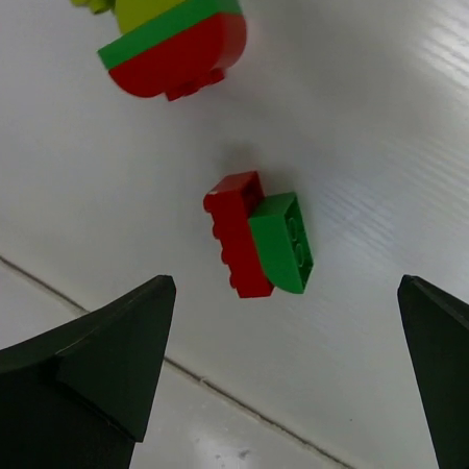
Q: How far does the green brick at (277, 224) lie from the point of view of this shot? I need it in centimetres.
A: Looks like 20.5 centimetres.
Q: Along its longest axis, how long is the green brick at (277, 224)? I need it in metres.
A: Roughly 0.054 metres.
